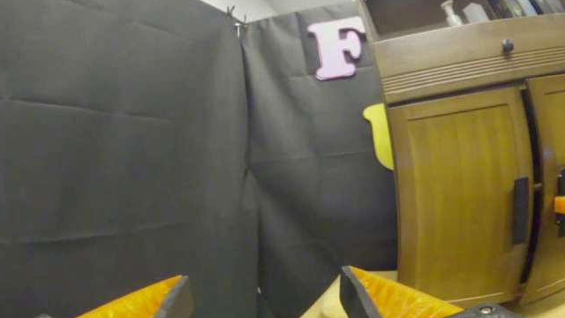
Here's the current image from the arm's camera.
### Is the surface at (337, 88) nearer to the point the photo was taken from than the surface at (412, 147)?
No.

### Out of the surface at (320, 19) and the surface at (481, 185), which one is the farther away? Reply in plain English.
Of the surface at (320, 19) and the surface at (481, 185), the more distant from the viewpoint is the surface at (320, 19).

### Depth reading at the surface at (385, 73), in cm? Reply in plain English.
Relative to the camera, the surface at (385, 73) sits at a depth of 46.6 cm.

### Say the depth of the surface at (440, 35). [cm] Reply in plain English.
The distance between the camera and the surface at (440, 35) comes out to 41.8 cm.

